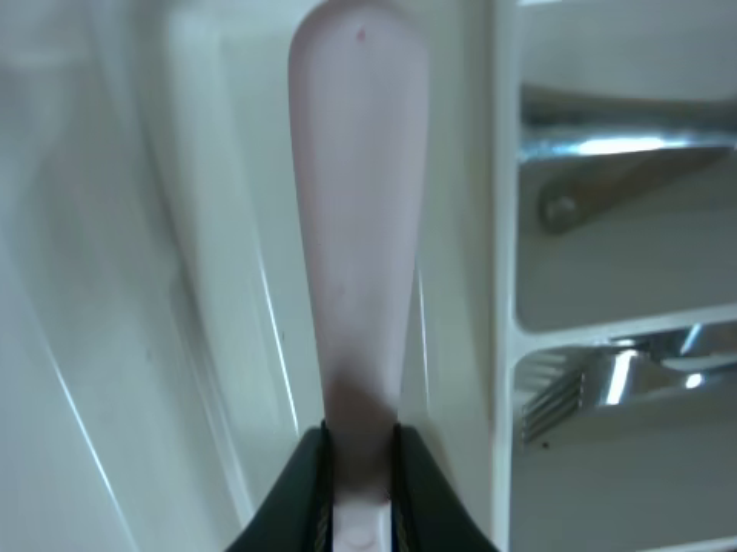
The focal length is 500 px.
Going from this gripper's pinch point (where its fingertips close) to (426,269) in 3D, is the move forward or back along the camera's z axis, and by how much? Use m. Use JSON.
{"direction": "forward", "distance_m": 0.080}

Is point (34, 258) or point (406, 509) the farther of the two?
point (34, 258)

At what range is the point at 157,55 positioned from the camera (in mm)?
144

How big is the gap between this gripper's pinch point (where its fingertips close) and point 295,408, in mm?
108

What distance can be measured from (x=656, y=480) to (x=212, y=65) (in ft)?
0.748

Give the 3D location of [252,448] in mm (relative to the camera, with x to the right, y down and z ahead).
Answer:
(-48, 71, 205)

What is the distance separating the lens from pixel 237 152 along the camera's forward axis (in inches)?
6.18

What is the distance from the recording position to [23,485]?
0.666 feet

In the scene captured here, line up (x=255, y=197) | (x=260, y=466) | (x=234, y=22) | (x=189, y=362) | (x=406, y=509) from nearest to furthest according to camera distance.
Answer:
1. (x=406, y=509)
2. (x=234, y=22)
3. (x=255, y=197)
4. (x=189, y=362)
5. (x=260, y=466)

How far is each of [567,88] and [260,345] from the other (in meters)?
0.137

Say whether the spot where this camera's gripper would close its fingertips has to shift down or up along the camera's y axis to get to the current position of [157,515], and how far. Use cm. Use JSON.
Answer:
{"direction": "down", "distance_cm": 7.2}

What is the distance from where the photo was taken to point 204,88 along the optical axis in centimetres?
14.9

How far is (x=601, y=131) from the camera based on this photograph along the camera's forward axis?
0.163 meters

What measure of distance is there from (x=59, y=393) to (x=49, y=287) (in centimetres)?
4.5

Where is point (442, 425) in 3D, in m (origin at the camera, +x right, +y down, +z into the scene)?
(0.029, 0.058, 0.194)

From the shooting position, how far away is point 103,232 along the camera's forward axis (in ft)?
0.537

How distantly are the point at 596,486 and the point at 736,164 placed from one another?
13.4cm

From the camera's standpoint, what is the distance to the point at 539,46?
151 mm

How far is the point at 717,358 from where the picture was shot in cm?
20.4

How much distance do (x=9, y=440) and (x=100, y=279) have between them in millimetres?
84

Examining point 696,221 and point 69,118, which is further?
point 696,221

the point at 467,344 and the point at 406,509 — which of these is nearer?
the point at 406,509

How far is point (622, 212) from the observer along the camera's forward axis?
17.3 cm

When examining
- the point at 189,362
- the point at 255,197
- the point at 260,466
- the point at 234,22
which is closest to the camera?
the point at 234,22

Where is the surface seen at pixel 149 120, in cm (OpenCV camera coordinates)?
(-6.7, -4.7, 15.1)

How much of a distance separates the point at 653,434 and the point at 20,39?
0.272 metres

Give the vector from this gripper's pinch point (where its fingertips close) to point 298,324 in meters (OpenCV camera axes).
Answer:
(-0.024, -0.016, 0.087)
